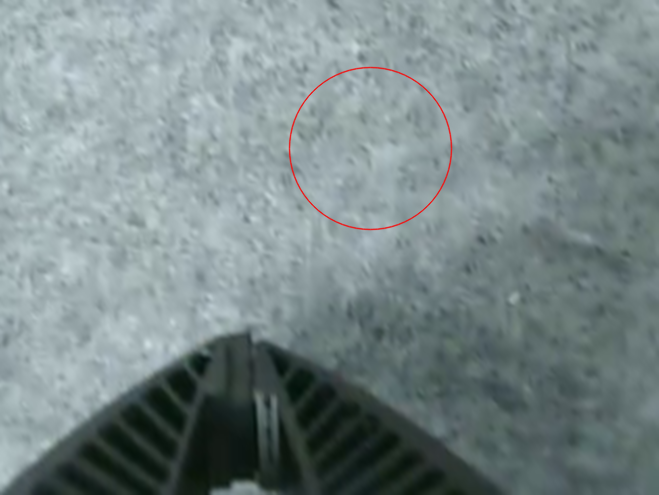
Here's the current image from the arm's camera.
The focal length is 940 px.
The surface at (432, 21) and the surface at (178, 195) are 65 millimeters apart.
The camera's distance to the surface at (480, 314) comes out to 176 millimeters.
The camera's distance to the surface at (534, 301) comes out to 176 millimeters.
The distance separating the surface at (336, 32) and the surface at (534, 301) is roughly 70 millimeters.
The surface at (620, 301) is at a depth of 175 millimeters.
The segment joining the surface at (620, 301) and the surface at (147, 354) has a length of 88 millimeters.
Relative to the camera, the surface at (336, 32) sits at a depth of 199 millimeters.
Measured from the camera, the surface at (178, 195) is 187 millimeters away.
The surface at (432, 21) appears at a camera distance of 198 millimeters.
